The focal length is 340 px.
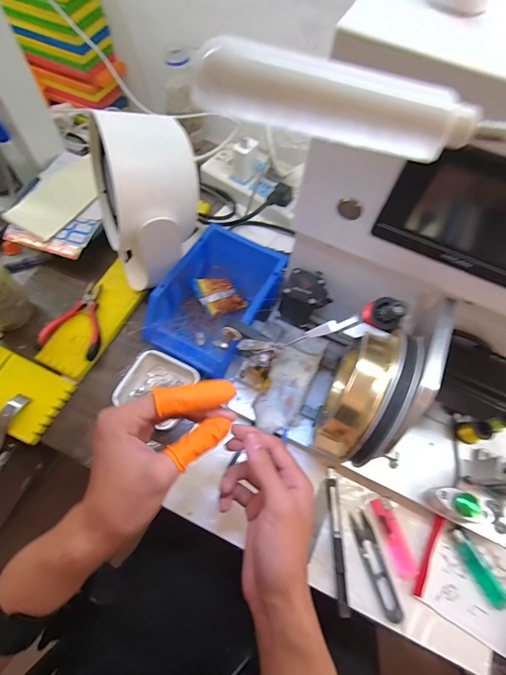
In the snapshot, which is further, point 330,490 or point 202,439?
point 330,490

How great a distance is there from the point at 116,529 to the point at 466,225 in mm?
379

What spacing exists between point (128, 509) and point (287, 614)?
134 millimetres

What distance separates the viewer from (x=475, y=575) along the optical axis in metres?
0.367

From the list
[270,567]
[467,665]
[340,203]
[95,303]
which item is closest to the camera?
[270,567]

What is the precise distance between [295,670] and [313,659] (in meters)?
0.016

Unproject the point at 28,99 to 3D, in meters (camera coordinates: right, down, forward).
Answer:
(-0.318, -0.336, 0.476)

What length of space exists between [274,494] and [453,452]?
0.272 metres

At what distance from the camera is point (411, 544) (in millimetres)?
382

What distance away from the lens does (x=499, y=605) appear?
13.93 inches

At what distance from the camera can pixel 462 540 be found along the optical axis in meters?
0.377

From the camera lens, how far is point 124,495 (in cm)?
22.5

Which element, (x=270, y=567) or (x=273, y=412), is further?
(x=273, y=412)

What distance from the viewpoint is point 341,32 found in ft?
0.604

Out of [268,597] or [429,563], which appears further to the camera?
[429,563]

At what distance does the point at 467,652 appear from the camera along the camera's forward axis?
34.1 centimetres

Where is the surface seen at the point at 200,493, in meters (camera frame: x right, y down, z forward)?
(-0.062, 0.183, 0.397)

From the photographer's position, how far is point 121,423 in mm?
236

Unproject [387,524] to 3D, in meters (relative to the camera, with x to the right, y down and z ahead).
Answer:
(0.153, 0.212, 0.382)

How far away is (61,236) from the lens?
1.608 feet

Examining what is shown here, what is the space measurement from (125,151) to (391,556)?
51.1 cm

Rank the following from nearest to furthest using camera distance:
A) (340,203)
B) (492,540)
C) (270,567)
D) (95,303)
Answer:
(270,567), (340,203), (492,540), (95,303)

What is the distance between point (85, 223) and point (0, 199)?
148 millimetres
